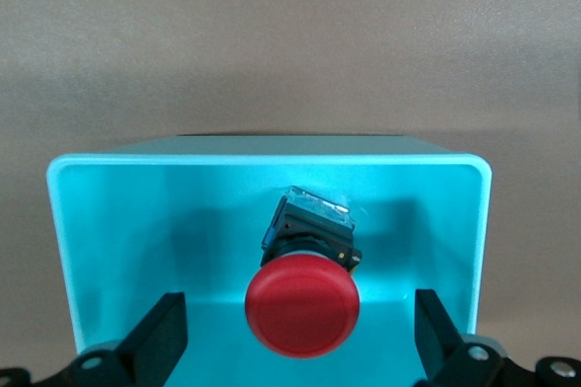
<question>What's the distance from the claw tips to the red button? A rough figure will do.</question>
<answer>approx. 4 cm</answer>
